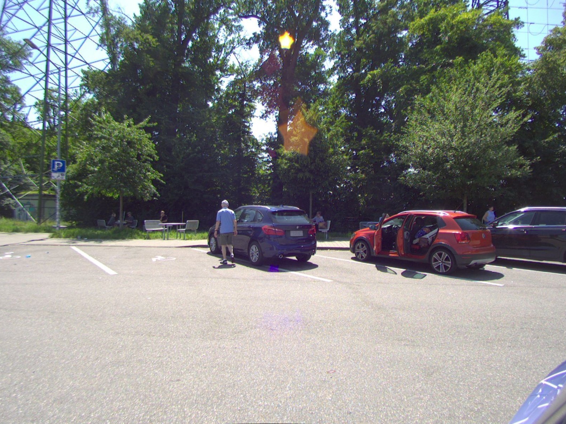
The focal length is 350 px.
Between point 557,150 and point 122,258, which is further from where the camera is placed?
point 557,150

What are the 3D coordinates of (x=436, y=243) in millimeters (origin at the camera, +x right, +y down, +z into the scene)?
(3667, 733, 8546)

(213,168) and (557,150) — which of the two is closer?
(557,150)

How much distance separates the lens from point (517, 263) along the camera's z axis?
32.8 feet

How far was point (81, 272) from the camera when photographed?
7.78m

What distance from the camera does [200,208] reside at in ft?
92.6

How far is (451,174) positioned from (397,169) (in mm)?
6107

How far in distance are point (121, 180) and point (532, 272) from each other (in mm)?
16835

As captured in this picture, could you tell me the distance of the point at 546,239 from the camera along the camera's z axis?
9189 mm

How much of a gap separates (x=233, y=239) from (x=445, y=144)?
1237 cm

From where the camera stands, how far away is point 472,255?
318 inches

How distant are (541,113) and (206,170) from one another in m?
22.7

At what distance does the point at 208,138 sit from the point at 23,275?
858 inches

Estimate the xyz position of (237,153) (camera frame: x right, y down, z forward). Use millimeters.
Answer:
(-3993, -4970, 30632)

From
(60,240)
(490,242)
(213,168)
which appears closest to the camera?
(490,242)

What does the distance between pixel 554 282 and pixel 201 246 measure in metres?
10.4

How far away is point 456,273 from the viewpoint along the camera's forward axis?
330 inches

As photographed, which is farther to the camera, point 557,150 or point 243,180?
point 243,180

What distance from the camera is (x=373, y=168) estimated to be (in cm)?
2603

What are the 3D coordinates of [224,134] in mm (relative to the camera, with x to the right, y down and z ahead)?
(-4646, -5838, 27354)

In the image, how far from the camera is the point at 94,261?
9.54 metres

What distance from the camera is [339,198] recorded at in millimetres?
25983

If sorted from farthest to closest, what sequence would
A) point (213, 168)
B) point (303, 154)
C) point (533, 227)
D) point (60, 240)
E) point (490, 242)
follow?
point (213, 168), point (303, 154), point (60, 240), point (533, 227), point (490, 242)
